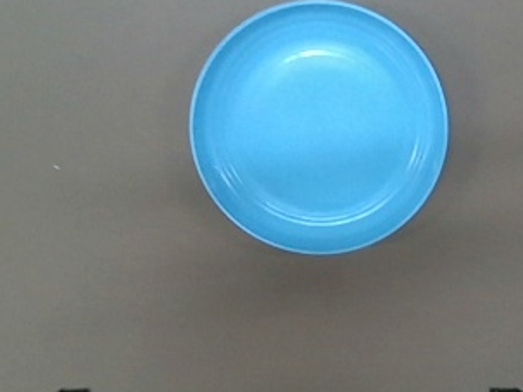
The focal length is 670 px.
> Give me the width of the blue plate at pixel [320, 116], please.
196 millimetres.
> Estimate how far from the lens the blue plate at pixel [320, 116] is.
524 millimetres.
